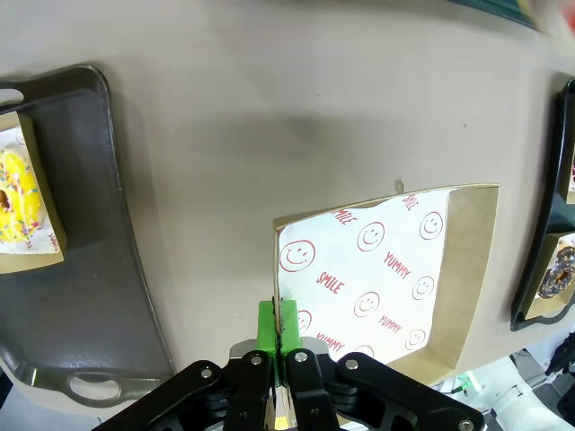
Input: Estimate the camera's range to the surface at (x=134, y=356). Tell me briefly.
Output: 0.346 meters, roughly.
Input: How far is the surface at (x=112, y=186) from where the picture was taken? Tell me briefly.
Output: Somewhere near 0.265 meters.
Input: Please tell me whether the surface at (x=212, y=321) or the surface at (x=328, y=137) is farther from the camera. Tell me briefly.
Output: The surface at (x=212, y=321) is deeper.
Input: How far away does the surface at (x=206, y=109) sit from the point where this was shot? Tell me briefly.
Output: Depth: 0.257 meters.
